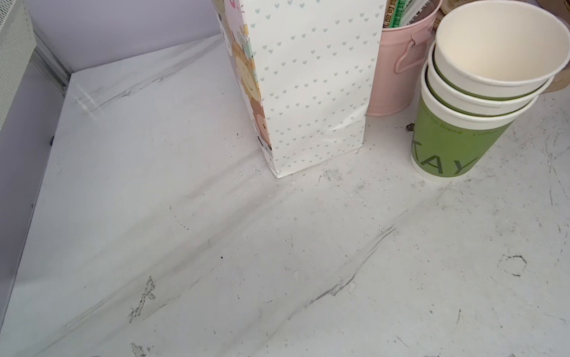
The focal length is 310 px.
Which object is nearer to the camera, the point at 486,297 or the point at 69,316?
the point at 486,297

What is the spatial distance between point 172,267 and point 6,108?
22.6 centimetres

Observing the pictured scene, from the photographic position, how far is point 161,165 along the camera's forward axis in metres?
0.421

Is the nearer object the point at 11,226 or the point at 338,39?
the point at 338,39

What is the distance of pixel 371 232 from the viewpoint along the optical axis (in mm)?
335

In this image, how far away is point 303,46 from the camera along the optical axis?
0.852 ft

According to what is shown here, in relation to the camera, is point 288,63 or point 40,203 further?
point 40,203

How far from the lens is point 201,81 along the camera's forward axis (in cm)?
49.7

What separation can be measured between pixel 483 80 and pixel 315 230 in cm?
19.4

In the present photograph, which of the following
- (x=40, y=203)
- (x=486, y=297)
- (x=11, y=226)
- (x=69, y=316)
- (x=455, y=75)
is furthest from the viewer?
(x=40, y=203)

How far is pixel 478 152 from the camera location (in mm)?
304

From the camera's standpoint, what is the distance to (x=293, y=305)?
0.305m

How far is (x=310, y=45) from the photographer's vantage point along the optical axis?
26.1 cm

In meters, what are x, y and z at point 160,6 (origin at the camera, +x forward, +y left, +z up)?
(0.534, 0.212, 0.270)

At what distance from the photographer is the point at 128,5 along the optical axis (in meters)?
0.524

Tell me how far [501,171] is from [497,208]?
1.74 inches

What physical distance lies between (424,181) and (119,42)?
1.817 ft

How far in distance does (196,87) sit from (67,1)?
0.833ft

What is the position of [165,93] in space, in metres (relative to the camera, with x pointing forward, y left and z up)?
(0.495, 0.192, 0.126)

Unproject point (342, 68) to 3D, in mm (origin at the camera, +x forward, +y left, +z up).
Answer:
(288, -50, 91)

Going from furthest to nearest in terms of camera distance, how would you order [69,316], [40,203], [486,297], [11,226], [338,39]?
[40,203] > [11,226] > [69,316] > [486,297] > [338,39]

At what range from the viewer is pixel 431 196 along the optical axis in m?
0.348

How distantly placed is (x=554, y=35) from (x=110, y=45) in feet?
2.037
